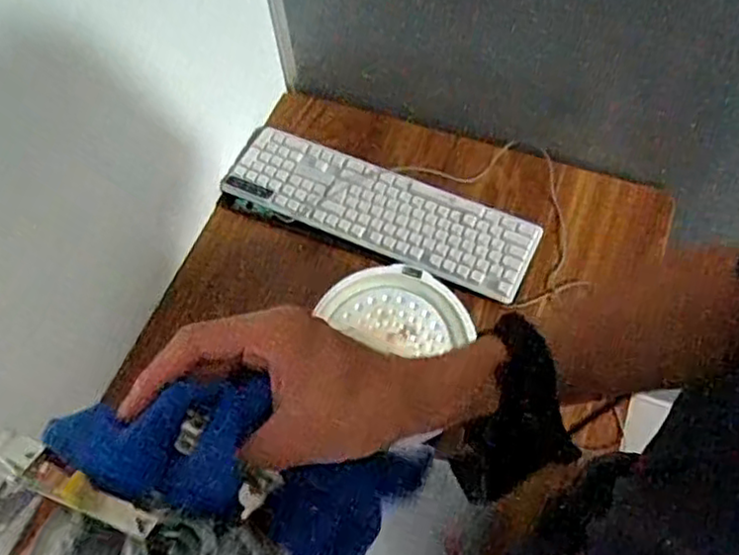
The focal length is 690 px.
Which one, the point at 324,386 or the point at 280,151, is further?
the point at 280,151

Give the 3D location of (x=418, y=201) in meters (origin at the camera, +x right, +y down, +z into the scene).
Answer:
(0.067, -0.102, 0.921)

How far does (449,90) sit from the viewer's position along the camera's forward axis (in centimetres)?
96.7

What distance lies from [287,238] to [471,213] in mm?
253

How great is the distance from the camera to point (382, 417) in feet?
1.21

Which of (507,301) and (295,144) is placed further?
(295,144)

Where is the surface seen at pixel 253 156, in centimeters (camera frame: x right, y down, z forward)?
(-16.8, -17.5, 100.1)

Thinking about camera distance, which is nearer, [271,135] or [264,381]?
[264,381]

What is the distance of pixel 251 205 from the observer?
95.9cm

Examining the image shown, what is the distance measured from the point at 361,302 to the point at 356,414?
17.19 inches

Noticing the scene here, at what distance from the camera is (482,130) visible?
100.9cm

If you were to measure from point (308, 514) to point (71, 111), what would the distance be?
80.6 cm

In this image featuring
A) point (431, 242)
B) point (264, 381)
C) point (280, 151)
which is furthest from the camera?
point (280, 151)

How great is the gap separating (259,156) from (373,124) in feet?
0.65

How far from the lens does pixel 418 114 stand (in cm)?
103.4

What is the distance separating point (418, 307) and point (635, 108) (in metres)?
0.38

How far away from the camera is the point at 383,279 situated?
2.619 feet

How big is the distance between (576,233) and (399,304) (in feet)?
0.99

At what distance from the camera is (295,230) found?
0.94 m

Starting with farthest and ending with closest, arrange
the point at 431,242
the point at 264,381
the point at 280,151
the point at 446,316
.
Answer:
the point at 280,151 → the point at 431,242 → the point at 446,316 → the point at 264,381

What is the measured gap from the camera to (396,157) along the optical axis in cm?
112.3

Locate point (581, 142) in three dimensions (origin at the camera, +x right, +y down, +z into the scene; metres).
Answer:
(0.302, -0.192, 0.972)

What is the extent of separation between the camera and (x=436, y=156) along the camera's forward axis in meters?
1.09
